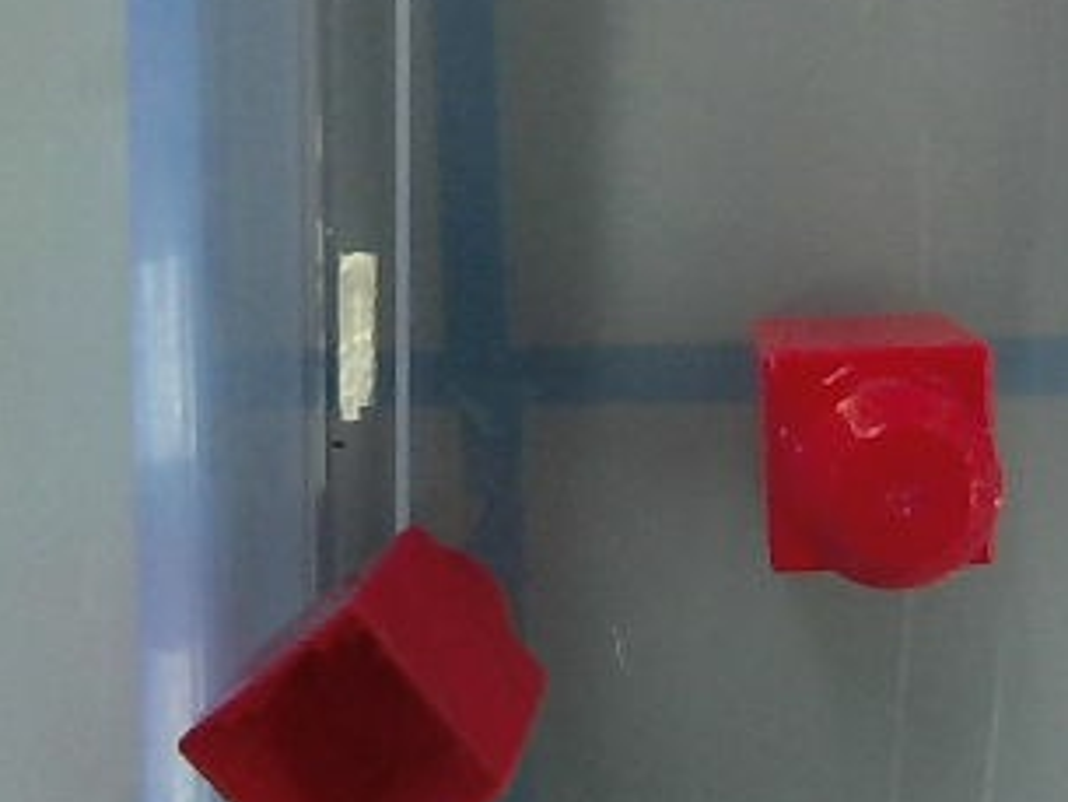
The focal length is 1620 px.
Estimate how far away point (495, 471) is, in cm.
26.5
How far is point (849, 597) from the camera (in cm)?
26.8
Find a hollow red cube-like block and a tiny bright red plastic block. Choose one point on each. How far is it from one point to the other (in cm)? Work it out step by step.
Hollow red cube-like block: pixel (365, 712), depth ≈ 21.3 cm
Tiny bright red plastic block: pixel (877, 446), depth ≈ 20.8 cm
Offset in the image plane ≈ 7.5 cm
Depth offset = 21.3 − 20.8 = 0.5 cm
Distance = √(offset in the image plane² + depth offset²) = √(7.5² + 0.5²) = 7.5 cm
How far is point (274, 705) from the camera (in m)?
0.212
